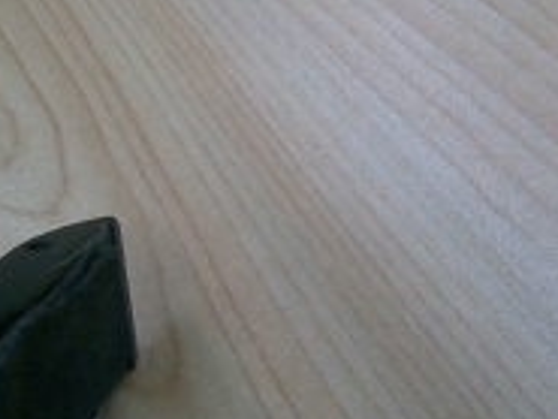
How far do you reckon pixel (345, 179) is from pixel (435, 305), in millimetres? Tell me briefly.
The distance of pixel (345, 179) from pixel (435, 305) is about 26 millimetres.
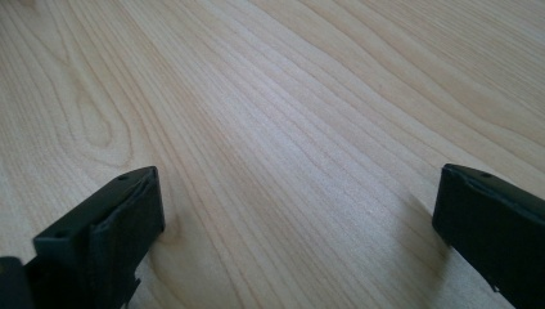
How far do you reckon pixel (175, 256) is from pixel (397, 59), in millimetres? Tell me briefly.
The distance of pixel (175, 256) from pixel (397, 59) is about 125 millimetres.
